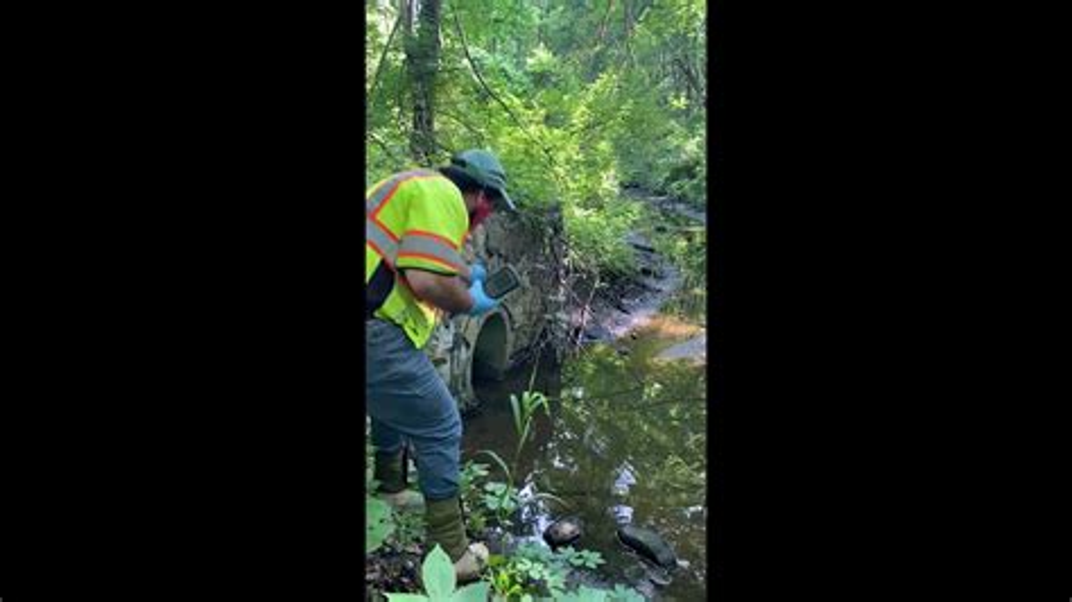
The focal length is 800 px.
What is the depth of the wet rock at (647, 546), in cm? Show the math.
Edges: (619, 526), (676, 566)
Real size: about 36.1 cm
Size in the image = sqrt((676 - 619)^2 + (566 - 526)^2) = 70 px
Depth = focal length * real size / size in the image = 800 * 36.1 / 70 = 412.6 cm
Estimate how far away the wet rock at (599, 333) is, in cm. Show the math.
Edges: (582, 333), (612, 333)
Real size: about 34.3 cm
Size in the image = 612 - 582 = 30 px
Depth = focal length * real size / size in the image = 800 * 34.3 / 30 = 914.7 cm
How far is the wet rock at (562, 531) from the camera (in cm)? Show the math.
Edges: (542, 532), (582, 532)
Real size: about 21.5 cm
Size in the image = 582 - 542 = 40 px
Depth = focal length * real size / size in the image = 800 * 21.5 / 40 = 430.0 cm
